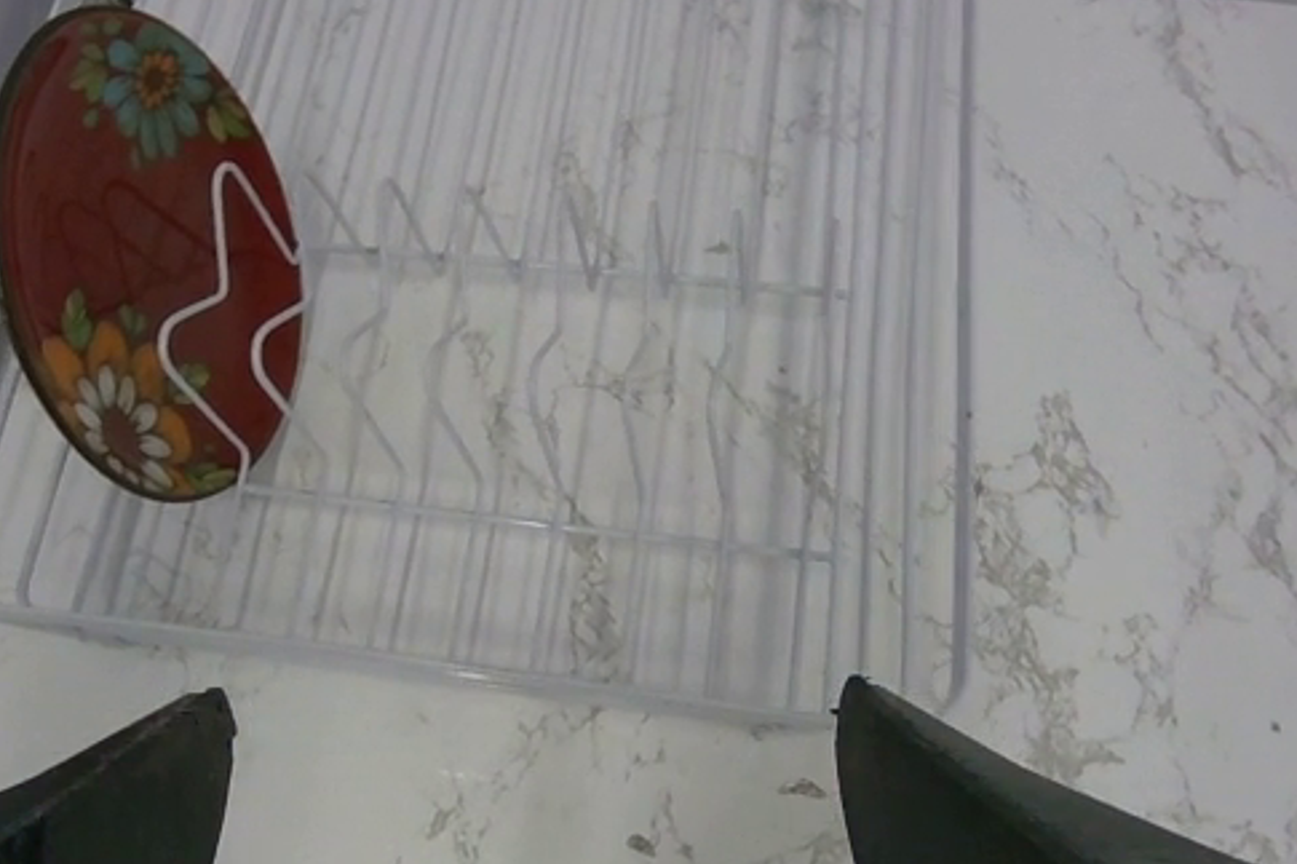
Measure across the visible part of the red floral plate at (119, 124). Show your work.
Physical size ≈ 15.5 cm
Edge pixels: (99, 8), (191, 497)
Apparent size = √((191 - 99)² + (497 - 8)²) = 498 px
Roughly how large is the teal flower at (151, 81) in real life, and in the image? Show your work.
Physical size ≈ 4.4 cm
Edge pixels: (113, 38), (196, 133)
Apparent size = √((196 - 113)² + (133 - 38)²) = 126 px
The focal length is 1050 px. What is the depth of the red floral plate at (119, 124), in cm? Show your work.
Depth = focal length · physical size / apparent size = 1050 · 15.5 / 498 = 32.7 cm
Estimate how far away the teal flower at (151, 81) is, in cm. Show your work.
Depth = focal length · physical size / apparent size = 1050 · 4.4 / 126 = 36.7 cm
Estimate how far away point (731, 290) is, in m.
0.439
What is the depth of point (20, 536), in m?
0.415
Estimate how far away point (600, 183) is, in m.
0.459
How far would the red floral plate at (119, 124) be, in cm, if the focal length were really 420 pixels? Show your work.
Depth = focal length · physical size / apparent size = 420 · 15.5 / 498 = 13.1 cm
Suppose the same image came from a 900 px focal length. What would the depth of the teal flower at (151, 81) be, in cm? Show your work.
Depth = focal length · physical size / apparent size = 900 · 4.4 / 126 = 31.4 cm
